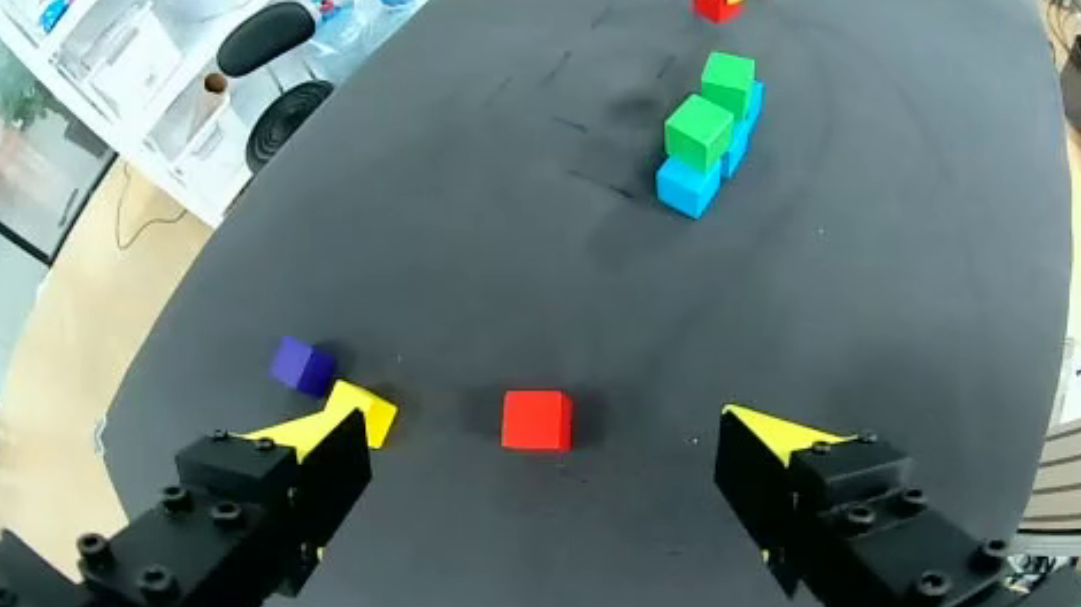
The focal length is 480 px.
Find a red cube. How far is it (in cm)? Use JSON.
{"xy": [534, 415], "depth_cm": 23.2}
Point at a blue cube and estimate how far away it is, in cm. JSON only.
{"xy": [688, 189], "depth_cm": 27.7}
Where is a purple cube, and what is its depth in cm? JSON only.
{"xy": [304, 369], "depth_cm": 27.6}
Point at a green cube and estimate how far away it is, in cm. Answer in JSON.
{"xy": [698, 127], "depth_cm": 25.8}
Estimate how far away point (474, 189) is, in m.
0.349
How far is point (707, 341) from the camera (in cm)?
25.8
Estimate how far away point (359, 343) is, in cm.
30.9
